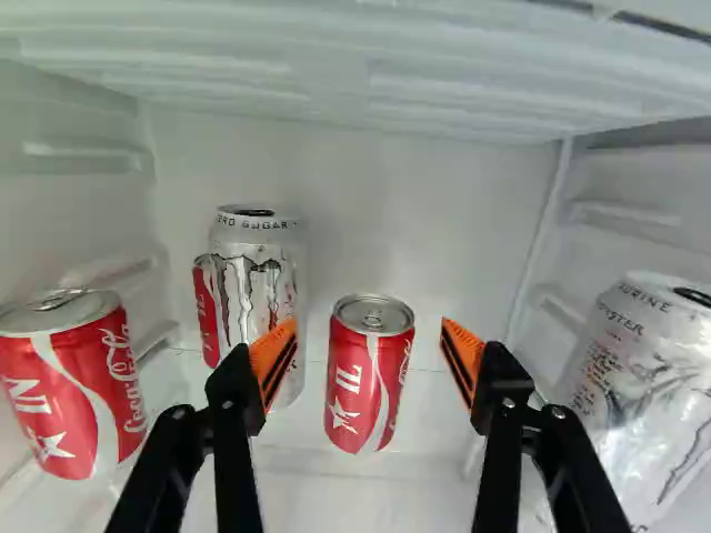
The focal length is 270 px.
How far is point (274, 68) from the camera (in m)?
0.111
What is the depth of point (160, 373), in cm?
26.5
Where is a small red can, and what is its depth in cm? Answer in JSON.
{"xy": [371, 384], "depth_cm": 16.3}
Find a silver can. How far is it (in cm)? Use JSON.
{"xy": [644, 389], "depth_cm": 10.6}
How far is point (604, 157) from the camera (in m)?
0.203
